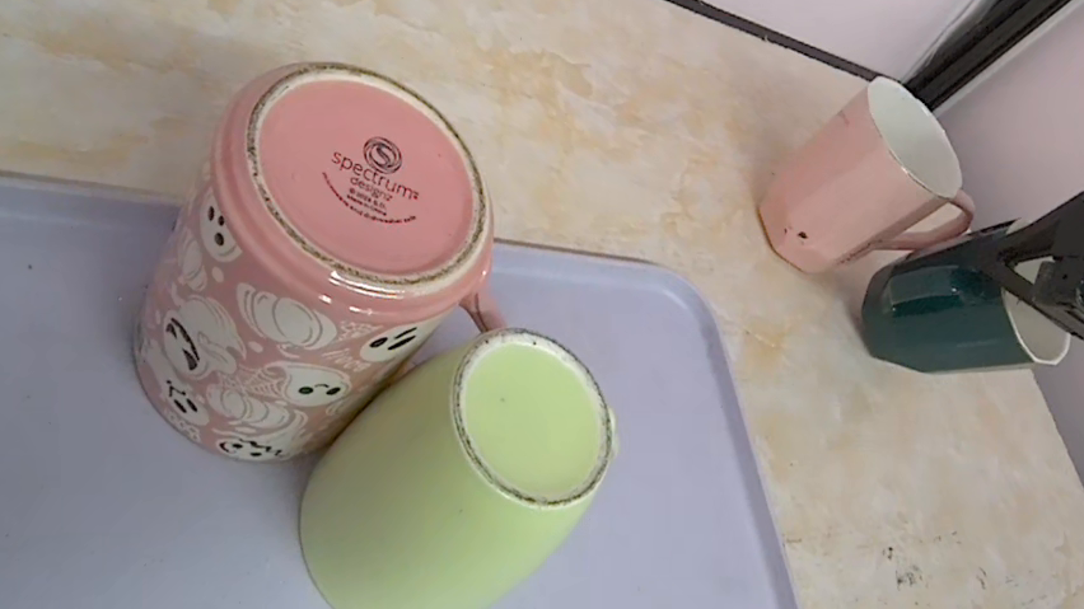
**Question:** Width of the pink ghost-patterned mug at pixel (330, 249) please. [cm]
**Answer:** 8.4 cm

**Question:** I'm about to grab the pale green ceramic mug at pixel (457, 477). How wide is it (cm)?
**Answer:** 7.3 cm

**Question:** Roughly how long would you say the pale green ceramic mug at pixel (457, 477) is (cm)?
**Answer:** 11.8 cm

**Question:** Need the pink ghost-patterned mug at pixel (330, 249)'s length. [cm]
**Answer:** 13.1 cm

